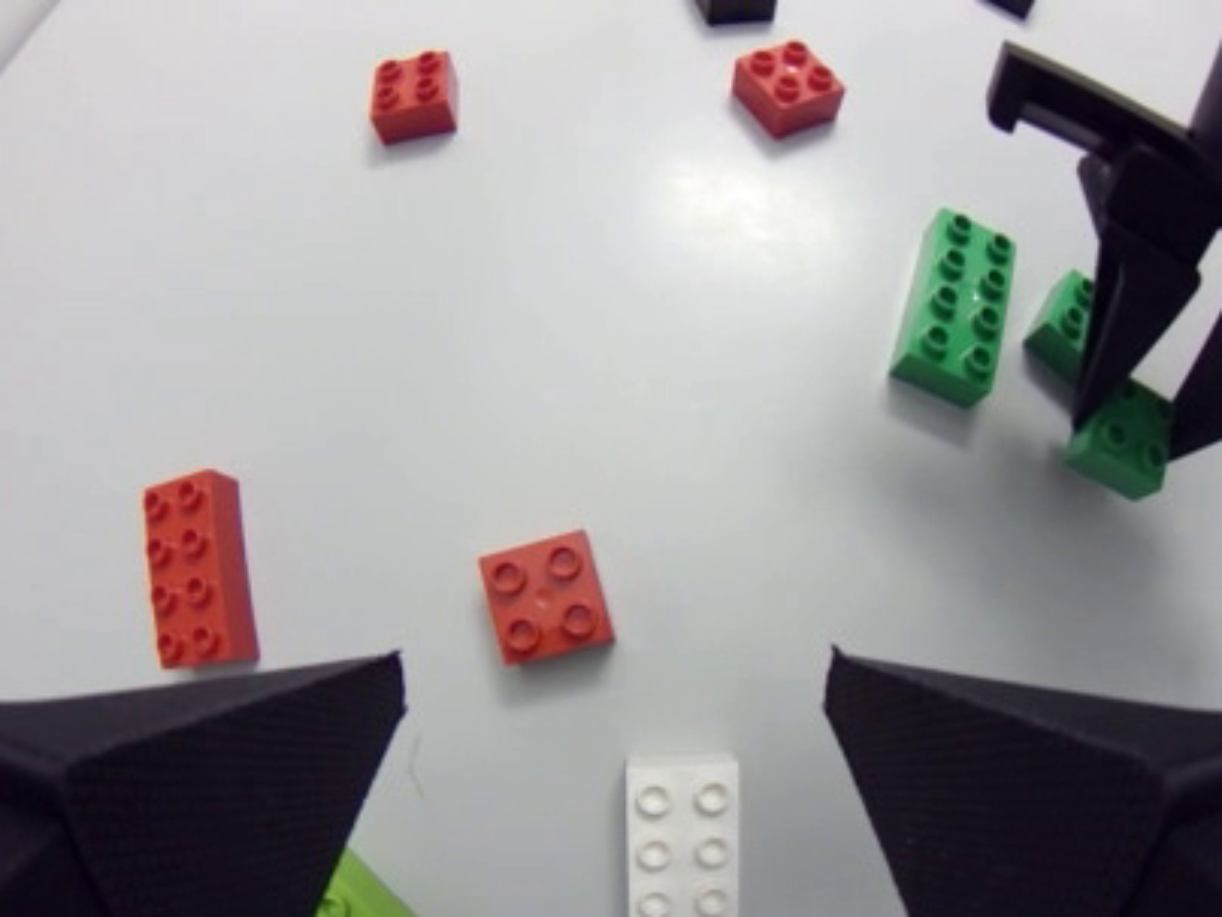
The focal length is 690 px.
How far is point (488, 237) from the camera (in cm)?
23.1
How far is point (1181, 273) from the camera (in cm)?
11.6
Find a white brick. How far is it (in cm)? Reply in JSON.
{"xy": [685, 861], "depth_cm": 17.0}
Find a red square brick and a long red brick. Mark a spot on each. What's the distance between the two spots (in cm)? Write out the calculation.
Red square brick: pixel (542, 597), depth ≈ 18.6 cm
Long red brick: pixel (195, 567), depth ≈ 19.3 cm
Difference across the image ≈ 11.6 cm
Depth difference = 19.3 − 18.6 = 0.7 cm
Straight-line distance = √(difference across the image² + depth difference²) = √(11.6² + 0.7²) = 11.6 cm
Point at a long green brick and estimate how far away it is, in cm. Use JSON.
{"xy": [960, 304], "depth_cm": 19.8}
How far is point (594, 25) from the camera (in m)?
0.251
